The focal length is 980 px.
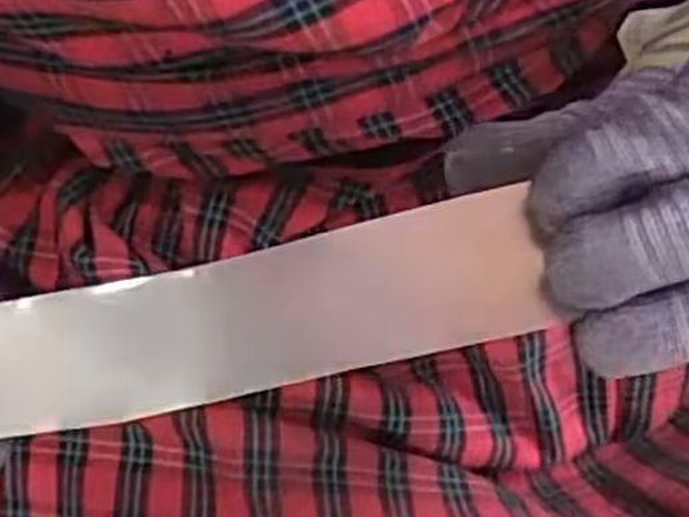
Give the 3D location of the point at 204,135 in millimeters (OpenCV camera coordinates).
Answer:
(-41, -36, 289)

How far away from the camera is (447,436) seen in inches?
12.58

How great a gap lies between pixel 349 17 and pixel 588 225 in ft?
0.274

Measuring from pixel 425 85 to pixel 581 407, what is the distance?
0.423 ft

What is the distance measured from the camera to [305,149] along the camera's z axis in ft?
0.961

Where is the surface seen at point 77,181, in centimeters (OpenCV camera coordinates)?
(-8.8, -2.5, 32.8)

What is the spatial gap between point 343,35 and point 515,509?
0.532ft

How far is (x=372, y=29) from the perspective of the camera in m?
0.239

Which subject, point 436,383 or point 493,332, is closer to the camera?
point 493,332

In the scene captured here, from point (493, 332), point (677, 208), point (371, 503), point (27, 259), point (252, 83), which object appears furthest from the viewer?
point (27, 259)

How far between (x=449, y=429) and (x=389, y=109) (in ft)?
0.352

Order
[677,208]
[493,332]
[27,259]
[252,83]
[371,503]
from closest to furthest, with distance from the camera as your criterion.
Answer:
[677,208] → [493,332] → [252,83] → [371,503] → [27,259]

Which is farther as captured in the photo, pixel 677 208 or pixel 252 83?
pixel 252 83

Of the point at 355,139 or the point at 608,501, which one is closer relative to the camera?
the point at 355,139

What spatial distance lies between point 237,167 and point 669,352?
0.158 m

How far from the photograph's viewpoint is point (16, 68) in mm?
291

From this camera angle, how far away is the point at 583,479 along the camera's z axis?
1.185ft

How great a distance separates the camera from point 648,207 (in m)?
0.182

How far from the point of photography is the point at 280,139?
0.288 meters

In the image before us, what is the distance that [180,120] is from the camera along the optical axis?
0.938 ft

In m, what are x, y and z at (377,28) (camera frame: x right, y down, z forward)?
(0.008, -0.056, 0.239)

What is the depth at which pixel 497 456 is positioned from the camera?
330 millimetres

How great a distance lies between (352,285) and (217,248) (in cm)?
11.9
